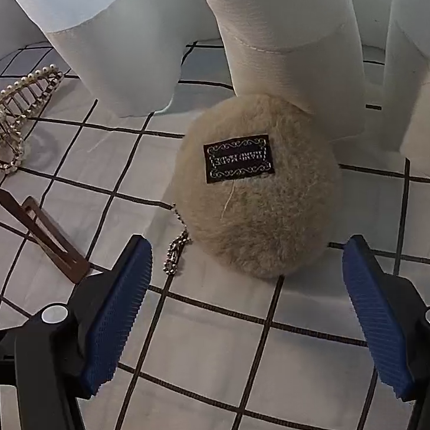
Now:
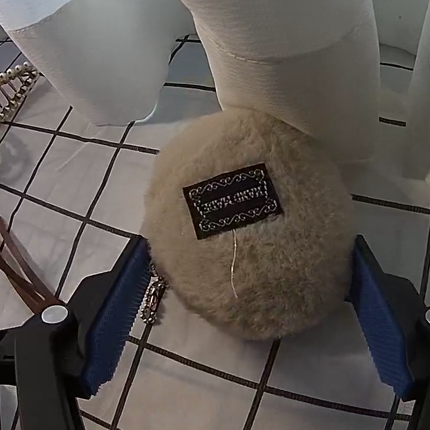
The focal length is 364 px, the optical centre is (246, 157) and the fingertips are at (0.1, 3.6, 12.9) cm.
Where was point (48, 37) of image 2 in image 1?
[84, 39]
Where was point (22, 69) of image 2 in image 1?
[49, 71]
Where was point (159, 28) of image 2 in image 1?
[174, 34]
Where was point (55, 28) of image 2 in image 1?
[92, 30]
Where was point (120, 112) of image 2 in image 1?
[140, 105]
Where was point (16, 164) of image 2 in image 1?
[45, 152]
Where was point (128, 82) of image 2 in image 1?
[148, 79]
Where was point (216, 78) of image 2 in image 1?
[233, 70]
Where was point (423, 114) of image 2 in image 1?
[393, 97]
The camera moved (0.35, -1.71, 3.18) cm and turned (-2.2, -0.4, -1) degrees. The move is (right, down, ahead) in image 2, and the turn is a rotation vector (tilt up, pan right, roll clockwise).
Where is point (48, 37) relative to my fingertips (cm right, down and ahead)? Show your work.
In image 1: (84, 39)
Lens distortion: too large to triangulate
Estimated depth ≈ 12.5 cm
Right of the camera ≈ -8.0 cm
Down from the camera ≈ -4.9 cm
Offset = (right, down, depth) - fingertips = (-8.0, -4.9, 12.5) - (0.1, 3.6, 12.9) = (-8.1, -8.5, -0.4) cm
Between the fingers? no
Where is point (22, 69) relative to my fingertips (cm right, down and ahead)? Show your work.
In image 1: (49, 71)
Lens distortion: too large to triangulate
Estimated depth ≈ 19.0 cm
Right of the camera ≈ -13.9 cm
Down from the camera ≈ -5.5 cm
Offset = (right, down, depth) - fingertips = (-13.9, -5.5, 19.0) - (0.1, 3.6, 12.9) = (-14.0, -9.1, 6.1) cm
Between the fingers? no
